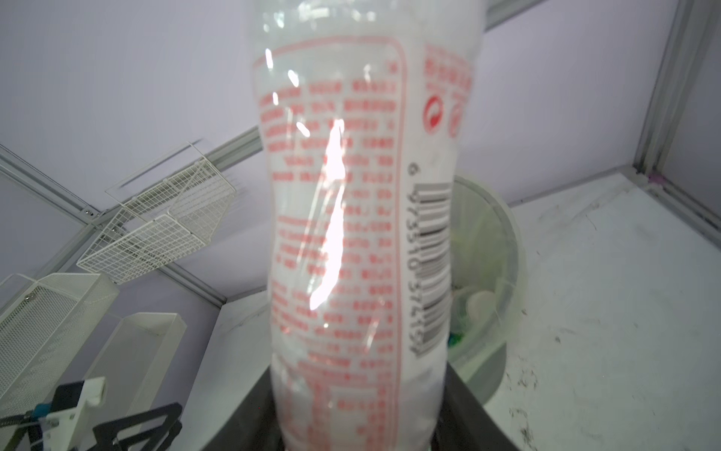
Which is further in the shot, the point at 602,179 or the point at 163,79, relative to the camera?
the point at 602,179

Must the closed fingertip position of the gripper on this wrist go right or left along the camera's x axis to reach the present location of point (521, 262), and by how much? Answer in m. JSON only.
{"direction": "right", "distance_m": 0.146}

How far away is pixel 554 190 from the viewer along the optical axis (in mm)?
576

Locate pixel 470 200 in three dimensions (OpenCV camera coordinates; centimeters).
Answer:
(13.8, -2.3, 30.7)

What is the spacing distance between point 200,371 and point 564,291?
2.875ft

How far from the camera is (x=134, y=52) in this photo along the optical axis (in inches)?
15.61

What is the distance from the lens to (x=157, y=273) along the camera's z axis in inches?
28.51

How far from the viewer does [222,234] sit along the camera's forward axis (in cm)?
67.1

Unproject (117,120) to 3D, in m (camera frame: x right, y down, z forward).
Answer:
(-0.440, -0.169, 0.463)

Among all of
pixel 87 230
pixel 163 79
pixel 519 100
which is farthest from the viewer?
pixel 87 230

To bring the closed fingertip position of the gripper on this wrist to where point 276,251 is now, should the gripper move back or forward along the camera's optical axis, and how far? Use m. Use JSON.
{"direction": "back", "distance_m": 0.032}

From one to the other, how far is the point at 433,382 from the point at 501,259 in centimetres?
23.2

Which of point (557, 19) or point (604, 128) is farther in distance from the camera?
point (604, 128)

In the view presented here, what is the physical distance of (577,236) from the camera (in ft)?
1.587

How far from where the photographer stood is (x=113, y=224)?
589 millimetres

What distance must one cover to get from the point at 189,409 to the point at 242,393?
0.545ft

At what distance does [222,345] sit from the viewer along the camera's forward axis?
28.45 inches

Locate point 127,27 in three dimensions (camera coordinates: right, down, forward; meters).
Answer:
(-0.344, -0.268, 0.377)

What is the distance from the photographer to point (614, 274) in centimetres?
42.2

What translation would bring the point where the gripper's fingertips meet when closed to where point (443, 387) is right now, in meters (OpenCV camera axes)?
(0.024, -0.006, -0.022)

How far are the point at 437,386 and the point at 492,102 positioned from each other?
0.512 metres

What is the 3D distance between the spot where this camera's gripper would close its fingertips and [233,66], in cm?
46.8

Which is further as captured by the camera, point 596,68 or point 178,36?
point 596,68

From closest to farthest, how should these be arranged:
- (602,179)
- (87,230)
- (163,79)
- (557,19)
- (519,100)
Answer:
1. (557,19)
2. (163,79)
3. (519,100)
4. (602,179)
5. (87,230)

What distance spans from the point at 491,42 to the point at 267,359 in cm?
76.1

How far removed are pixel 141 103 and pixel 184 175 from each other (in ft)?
0.430

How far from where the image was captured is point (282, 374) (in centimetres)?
6.6
